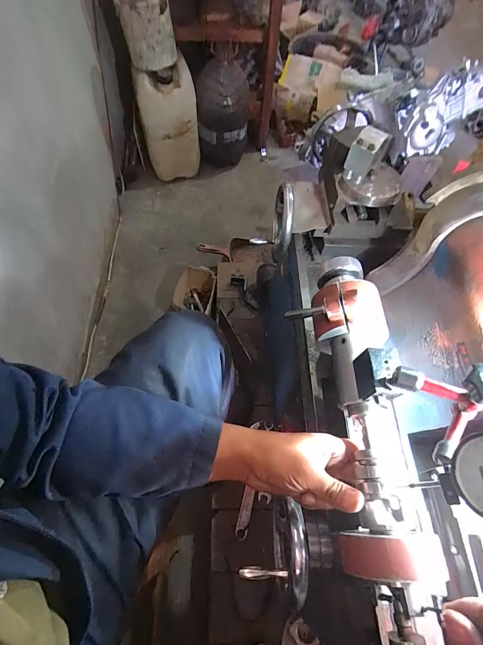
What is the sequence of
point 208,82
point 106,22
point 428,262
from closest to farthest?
1. point 428,262
2. point 106,22
3. point 208,82

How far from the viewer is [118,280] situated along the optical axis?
4.483 feet

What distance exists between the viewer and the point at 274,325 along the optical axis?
43.75 inches

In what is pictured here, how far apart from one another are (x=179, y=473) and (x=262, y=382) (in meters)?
0.751

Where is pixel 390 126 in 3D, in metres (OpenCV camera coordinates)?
(0.644, -0.837, 1.469)

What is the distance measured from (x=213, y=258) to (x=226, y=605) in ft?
3.990

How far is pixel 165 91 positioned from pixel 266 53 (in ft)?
1.976

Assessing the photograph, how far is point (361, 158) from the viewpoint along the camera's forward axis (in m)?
0.560

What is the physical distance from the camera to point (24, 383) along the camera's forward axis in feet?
1.006

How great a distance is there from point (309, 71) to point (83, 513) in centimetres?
219.4

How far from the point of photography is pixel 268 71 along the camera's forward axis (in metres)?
1.692

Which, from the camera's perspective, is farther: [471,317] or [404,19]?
[404,19]

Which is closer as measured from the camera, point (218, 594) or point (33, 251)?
point (218, 594)

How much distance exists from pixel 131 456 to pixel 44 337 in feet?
2.461

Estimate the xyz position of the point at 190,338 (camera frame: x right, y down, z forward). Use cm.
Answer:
(-7.0, 2.5, 42.1)

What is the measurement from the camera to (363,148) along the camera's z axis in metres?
0.547

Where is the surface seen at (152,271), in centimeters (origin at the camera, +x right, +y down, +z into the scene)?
(-38.4, -20.4, 135.2)

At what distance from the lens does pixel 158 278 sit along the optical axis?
1.346m

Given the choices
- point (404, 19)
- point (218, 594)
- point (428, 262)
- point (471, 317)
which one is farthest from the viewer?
point (404, 19)

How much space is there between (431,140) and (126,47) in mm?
1297

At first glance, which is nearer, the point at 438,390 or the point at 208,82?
the point at 438,390

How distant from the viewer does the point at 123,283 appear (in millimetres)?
1365

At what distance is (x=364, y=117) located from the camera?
0.734 metres
